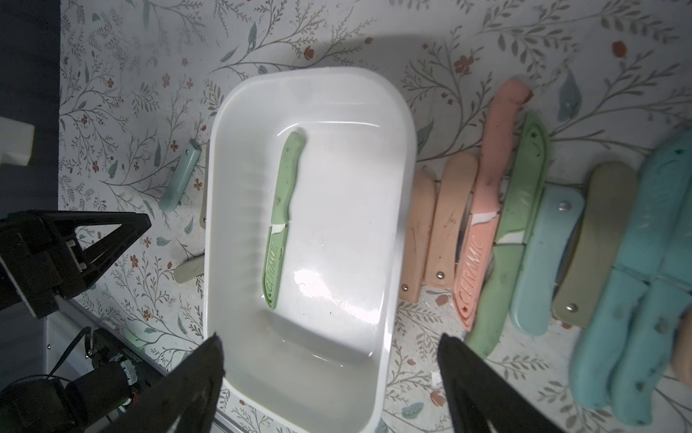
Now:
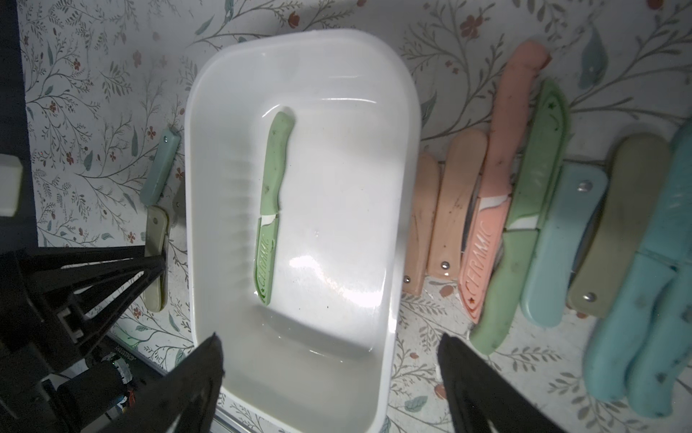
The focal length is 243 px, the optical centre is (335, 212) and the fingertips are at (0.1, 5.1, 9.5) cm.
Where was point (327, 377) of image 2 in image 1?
[328, 381]
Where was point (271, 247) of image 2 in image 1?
[280, 254]
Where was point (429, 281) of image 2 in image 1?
[425, 290]
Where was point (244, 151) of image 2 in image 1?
[260, 165]
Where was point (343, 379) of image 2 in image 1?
[342, 382]
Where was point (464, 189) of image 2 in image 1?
[457, 205]
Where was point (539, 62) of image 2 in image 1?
[522, 97]
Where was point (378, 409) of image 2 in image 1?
[375, 411]
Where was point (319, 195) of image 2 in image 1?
[326, 207]
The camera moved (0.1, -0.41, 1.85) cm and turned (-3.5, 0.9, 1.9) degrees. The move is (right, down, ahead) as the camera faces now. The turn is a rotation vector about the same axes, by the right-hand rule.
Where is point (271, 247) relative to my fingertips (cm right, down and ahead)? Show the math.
Match in image 1: (280, 254)
Lens distortion: small
Without the rotation = (280, 254) rotated by (3.5, -0.9, -1.9) degrees = (278, 241)
Shift in x = 278 - 271 = 7 px, too small to triangulate
Estimated depth ≈ 23.2 cm
Right of the camera ≈ -6.1 cm
Down from the camera ≈ 3.1 cm
From the fingertips = (right, down, depth) - fingertips = (-6.1, 3.1, 23.2) - (0.1, 5.1, 9.5) = (-6.2, -2.0, 13.7) cm
Between the fingers? no
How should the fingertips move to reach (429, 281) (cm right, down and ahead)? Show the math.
Match in image 1: (425, 290)
Lens distortion: small, but non-square pixels can throw off triangulation
Estimated depth ≈ 18.9 cm
Right of the camera ≈ 7.3 cm
Down from the camera ≈ 5.0 cm
From the fingertips = (right, down, depth) - fingertips = (7.3, 5.0, 18.9) - (0.1, 5.1, 9.5) = (7.2, -0.1, 9.4) cm
Between the fingers? no
